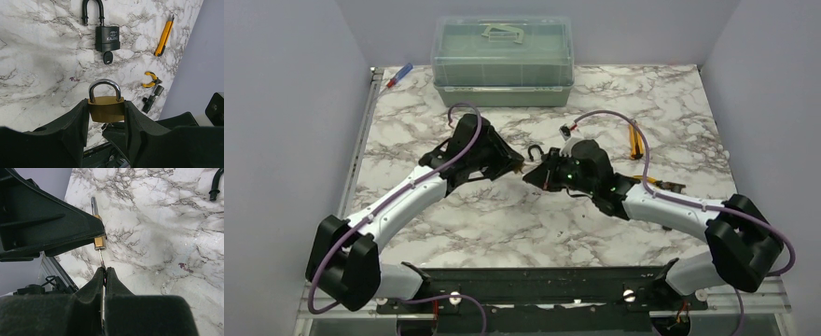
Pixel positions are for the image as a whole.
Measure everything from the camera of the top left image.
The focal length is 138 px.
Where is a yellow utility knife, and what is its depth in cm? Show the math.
Pixel: (164, 35)
Endpoints: (157, 56), (173, 14)
Span in the image = sqrt((173 - 157)**2 + (56 - 14)**2) = 45 px
True span ~ 15.4 cm
Distance = focal length * true span / span in the image = 138 * 15.4 / 45 = 47.2 cm
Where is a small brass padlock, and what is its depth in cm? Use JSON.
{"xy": [106, 110], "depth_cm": 12.9}
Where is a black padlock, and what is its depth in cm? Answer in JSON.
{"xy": [108, 38], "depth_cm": 27.4}
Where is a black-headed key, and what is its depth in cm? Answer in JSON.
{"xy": [108, 57], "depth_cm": 30.2}
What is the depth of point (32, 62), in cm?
21.5
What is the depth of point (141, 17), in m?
0.364
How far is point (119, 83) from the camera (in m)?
0.394
